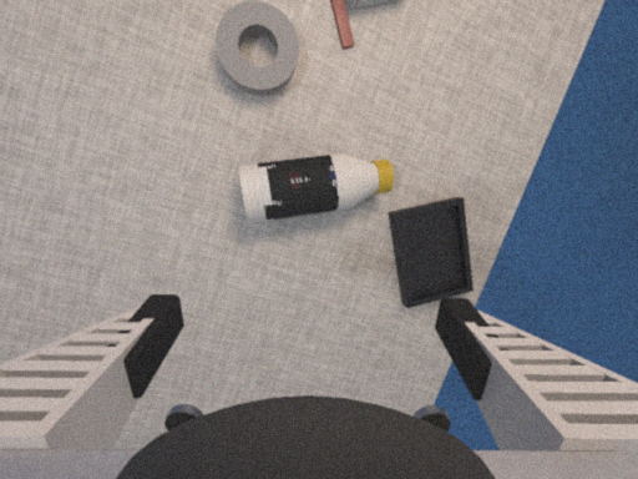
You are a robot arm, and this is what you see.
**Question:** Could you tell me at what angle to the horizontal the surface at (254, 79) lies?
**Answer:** 0 deg

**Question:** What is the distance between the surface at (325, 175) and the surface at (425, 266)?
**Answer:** 15 centimeters

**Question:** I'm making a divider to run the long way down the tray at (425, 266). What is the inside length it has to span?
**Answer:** 9 centimeters

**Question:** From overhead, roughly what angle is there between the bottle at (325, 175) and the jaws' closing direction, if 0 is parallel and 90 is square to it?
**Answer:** 9 deg

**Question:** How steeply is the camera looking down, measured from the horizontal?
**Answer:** 76 deg

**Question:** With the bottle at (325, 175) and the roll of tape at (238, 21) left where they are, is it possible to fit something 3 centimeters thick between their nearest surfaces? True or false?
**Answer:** True

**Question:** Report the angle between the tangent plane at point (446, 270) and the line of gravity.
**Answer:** 90 deg

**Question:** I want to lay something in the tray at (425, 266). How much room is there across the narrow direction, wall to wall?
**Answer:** 6 centimeters

